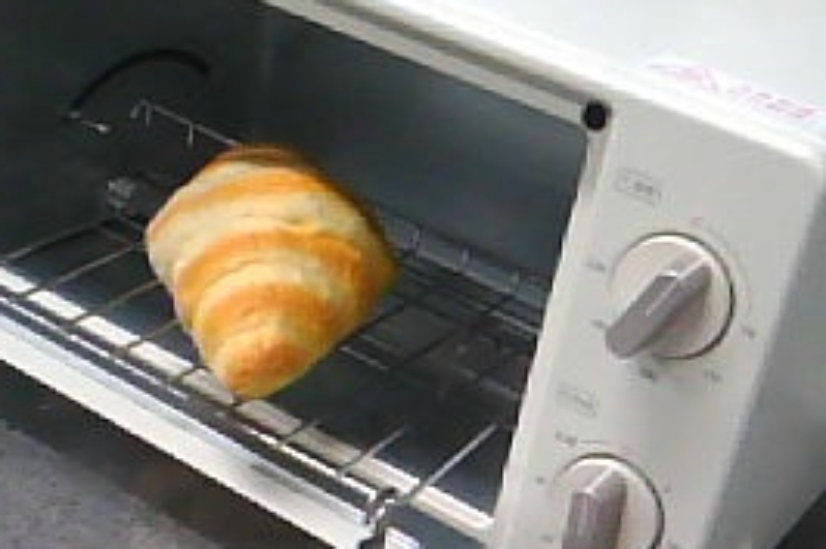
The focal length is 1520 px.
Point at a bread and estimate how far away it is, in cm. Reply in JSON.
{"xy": [271, 255], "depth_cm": 49.5}
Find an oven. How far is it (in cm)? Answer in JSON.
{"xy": [656, 162], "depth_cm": 41.9}
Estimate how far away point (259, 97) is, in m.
0.739
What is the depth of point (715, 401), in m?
0.434
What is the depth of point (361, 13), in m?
0.456
